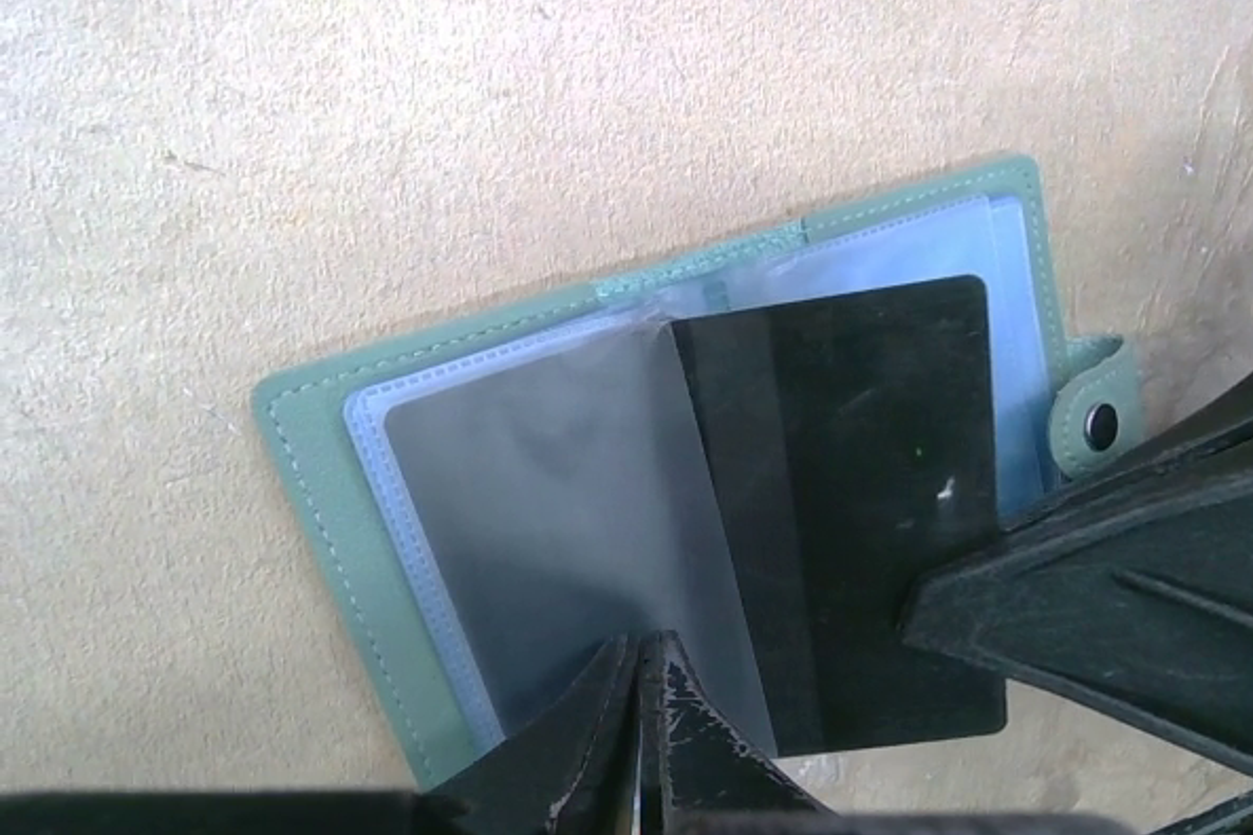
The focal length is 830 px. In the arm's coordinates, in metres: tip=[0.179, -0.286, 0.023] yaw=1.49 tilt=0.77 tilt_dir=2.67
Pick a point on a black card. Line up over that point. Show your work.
Black card: at (842, 409)
Spot straight below the gripper: (621, 633)
Gap right in the picture ≈ 0.033 m
Gap up in the picture ≈ 0.043 m
Picture right, in the arm's axes = (cos(yaw), sin(yaw)) = (cos(1.49), sin(1.49)) = (0.081, 0.997)
Picture up, in the arm's axes = (-sin(yaw), cos(yaw)) = (-0.997, 0.081)
Move = gap right · picture right + gap up · picture up = 0.033 · (0.081, 0.997) + 0.043 · (-0.997, 0.081) = (-0.040, 0.036) m
Target = tip + move = (0.179, -0.286) + (-0.040, 0.036) = (0.139, -0.250) m
Distance to move = √((-0.040)² + 0.036²) = 0.054 m
Lined up before the move (within 0.02 m)? 0.054 ≥ 0.02, so no
